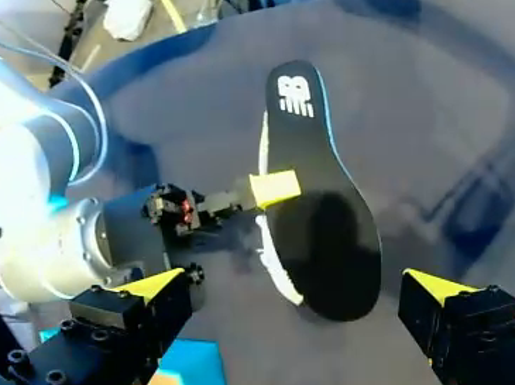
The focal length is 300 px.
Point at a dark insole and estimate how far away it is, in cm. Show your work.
Location: (323, 233)
Endpoints: (267, 211), (351, 180)
Apparent size = √((351 − 267)² + (211 − 180)²) = 90 px
Real size ≈ 7.5 cm
Distance = focal length × real size / apparent size = 300 × 7.5 / 90 = 25.0 cm
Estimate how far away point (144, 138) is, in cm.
55.7
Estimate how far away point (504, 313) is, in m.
0.06
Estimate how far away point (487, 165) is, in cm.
43.4
